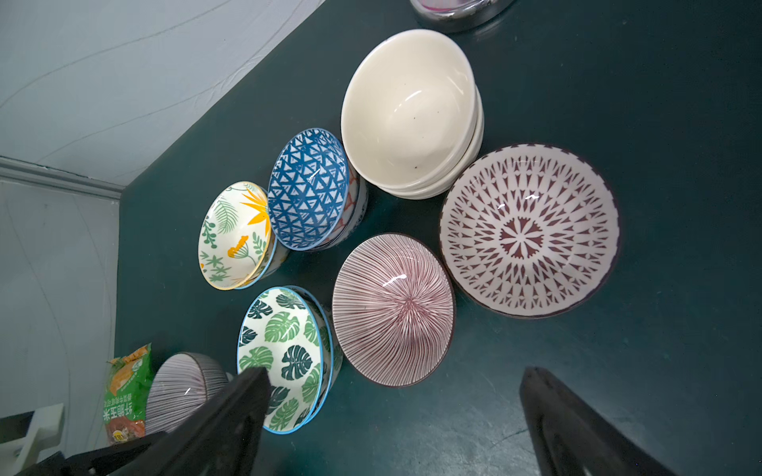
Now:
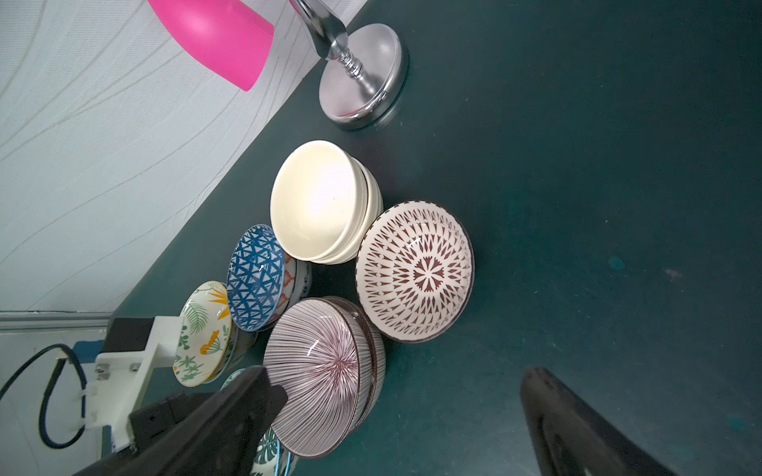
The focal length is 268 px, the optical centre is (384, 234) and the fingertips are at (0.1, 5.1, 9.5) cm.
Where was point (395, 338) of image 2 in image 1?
[480, 302]
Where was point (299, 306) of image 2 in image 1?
[381, 238]
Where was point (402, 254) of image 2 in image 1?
[492, 206]
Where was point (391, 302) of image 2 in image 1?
[470, 259]
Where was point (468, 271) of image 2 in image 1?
[597, 251]
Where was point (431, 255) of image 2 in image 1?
[529, 217]
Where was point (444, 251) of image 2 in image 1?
[551, 216]
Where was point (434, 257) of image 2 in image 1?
[533, 220]
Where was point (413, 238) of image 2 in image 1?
[512, 192]
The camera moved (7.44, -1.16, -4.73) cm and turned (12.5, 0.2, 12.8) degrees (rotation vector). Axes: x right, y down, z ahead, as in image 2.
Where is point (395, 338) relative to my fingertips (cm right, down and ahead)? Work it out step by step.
Same point in image 1: (480, 302)
Lens distortion: small
With the camera's turn undone = (480, 302) rotated by (-12.5, -0.2, -12.8) degrees = (506, 343)
Disparity in x = 506 - 395 = 111 px
Pixels from centre = 506 - 384 = 122 px
Depth = (focal length · move right - pixels from centre · move ahead) / disparity = (268 · 7.44 - 122 · (-4.73)) / 111 = (1993.92 - (-577.06)) / 111 = 2570.98 / 111 = 23.2 cm
Right of the camera ≈ 1.0 cm
Down from the camera ≈ 8.4 cm
From the fingertips = (right, down, depth) - fingertips = (1.0, 8.4, 23.2) - (0.1, 5.1, 9.5) = (0.9, 3.3, 13.7) cm
Between the fingers? no
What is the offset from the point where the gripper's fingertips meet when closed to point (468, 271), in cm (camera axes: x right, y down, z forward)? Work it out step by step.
Same point in image 1: (597, 251)
Lens distortion: small
With the camera's turn undone = (597, 251) rotated by (-12.5, -0.2, -12.8) degrees = (604, 261)
Disparity in x = 604 - 468 = 136 px
Pixels from centre = 604 - 384 = 220 px
Depth = (focal length · move right - pixels from centre · move ahead) / disparity = (268 · 7.44 - 220 · (-4.73)) / 136 = (1993.92 - (-1040.6)) / 136 = 3034.52 / 136 = 22.3 cm
Right of the camera ≈ 7.0 cm
Down from the camera ≈ 2.9 cm
From the fingertips = (right, down, depth) - fingertips = (7.0, 2.9, 22.3) - (0.1, 5.1, 9.5) = (6.9, -2.2, 12.8) cm
Between the fingers? no
